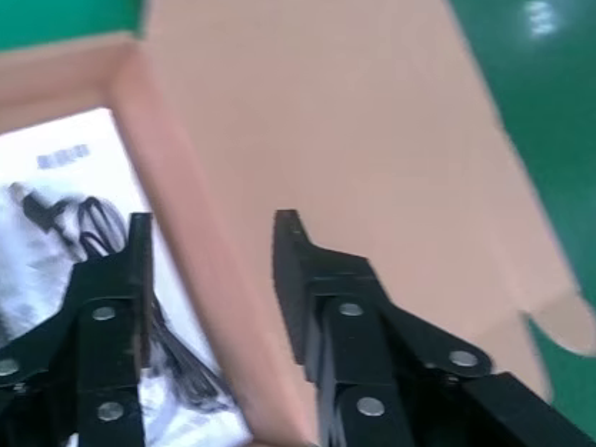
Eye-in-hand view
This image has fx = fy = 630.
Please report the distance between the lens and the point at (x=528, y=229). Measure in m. 0.417
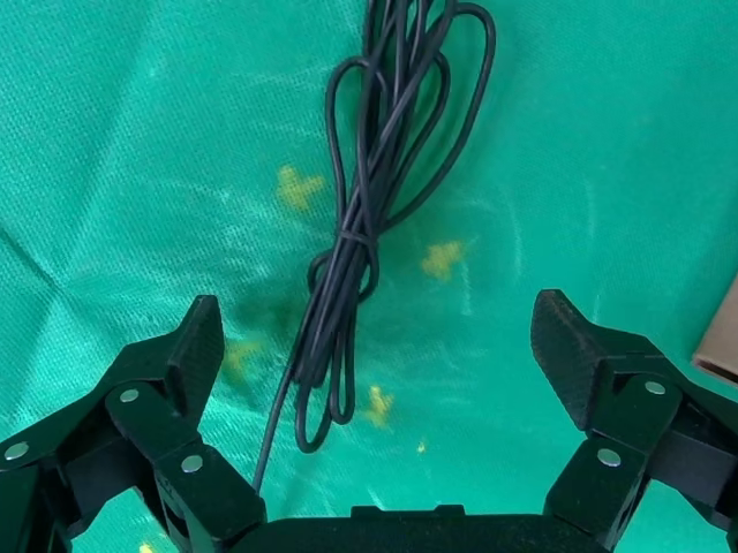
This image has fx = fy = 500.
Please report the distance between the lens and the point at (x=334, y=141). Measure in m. 0.154
